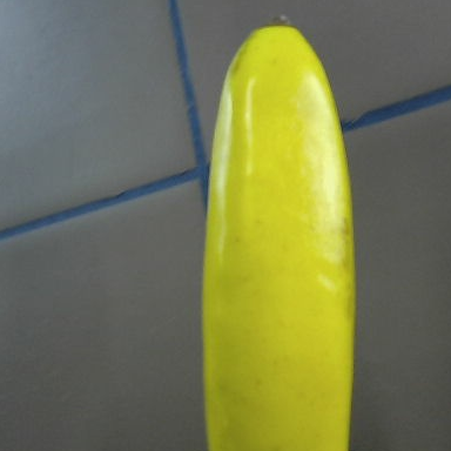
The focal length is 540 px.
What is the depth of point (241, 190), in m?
0.134
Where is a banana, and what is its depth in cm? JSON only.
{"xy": [277, 258], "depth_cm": 12.7}
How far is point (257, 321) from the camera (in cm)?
12.6
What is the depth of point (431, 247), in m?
0.356
